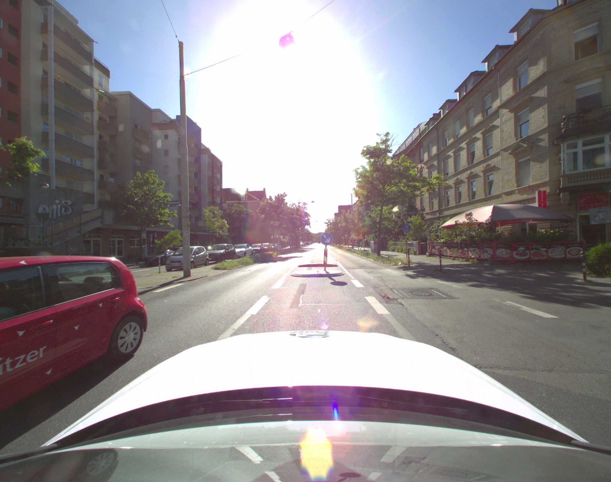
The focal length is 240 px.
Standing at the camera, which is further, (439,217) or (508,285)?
(439,217)

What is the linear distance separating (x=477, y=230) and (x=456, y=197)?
572 inches

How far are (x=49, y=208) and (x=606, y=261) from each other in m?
30.7

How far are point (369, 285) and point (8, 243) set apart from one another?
68.7 ft

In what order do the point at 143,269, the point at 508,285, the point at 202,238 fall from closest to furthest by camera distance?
1. the point at 143,269
2. the point at 508,285
3. the point at 202,238

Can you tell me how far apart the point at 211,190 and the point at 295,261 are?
3908cm

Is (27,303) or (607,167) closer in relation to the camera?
(27,303)

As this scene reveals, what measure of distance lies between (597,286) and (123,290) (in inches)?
481

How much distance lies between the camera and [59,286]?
288cm

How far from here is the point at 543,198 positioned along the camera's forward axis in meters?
16.0

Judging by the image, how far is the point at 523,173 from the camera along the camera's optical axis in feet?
59.7

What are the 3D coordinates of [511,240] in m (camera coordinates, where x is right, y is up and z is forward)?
(11.01, 0.04, 12.97)

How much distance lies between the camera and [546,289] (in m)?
7.22

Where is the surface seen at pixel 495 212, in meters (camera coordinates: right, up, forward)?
(11.76, 1.75, 15.00)

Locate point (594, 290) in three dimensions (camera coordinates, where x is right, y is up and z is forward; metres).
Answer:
(8.15, -1.39, 6.84)

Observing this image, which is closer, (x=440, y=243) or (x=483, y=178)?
(x=440, y=243)

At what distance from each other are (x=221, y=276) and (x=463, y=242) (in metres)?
15.2

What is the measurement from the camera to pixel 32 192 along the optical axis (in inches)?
637

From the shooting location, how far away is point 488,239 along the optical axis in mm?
13494

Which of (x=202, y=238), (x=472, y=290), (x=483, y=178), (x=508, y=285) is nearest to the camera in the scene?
(x=472, y=290)

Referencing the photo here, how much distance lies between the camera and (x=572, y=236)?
1518cm

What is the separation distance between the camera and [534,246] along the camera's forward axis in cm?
1330

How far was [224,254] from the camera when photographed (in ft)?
70.0
